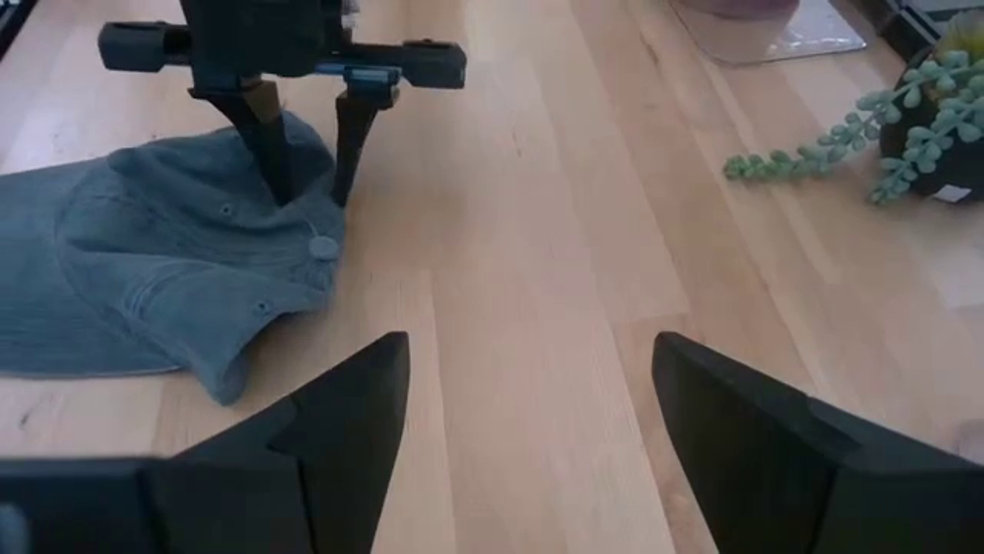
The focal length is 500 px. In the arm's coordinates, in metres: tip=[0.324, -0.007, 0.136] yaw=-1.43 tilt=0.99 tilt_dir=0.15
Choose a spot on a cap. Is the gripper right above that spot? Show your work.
Cap: at (154, 277)
Spot straight below the gripper: (521, 508)
Error right in the picture ≈ -0.170 m
Error up in the picture ≈ 0.087 m
Picture right, in the arm's axes = (cos(yaw), sin(yaw)) = (cos(-1.43), sin(-1.43)) = (0.140, -0.990)
Picture up, in the arm's axes = (-sin(yaw), cos(yaw)) = (0.990, 0.140)
Move = error right * picture right + error up * picture up = -0.170 * (0.140, -0.990) + 0.087 * (0.990, 0.140) = (0.062, 0.180) m
Goal = tip + move = (0.324, -0.007) + (0.062, 0.180) = (0.386, 0.173) m
Distance to move = sqrt(0.062^2 + 0.180^2) = 0.190 m
Lined up (within 0.02 m)? 0.190 >= 0.02, so no
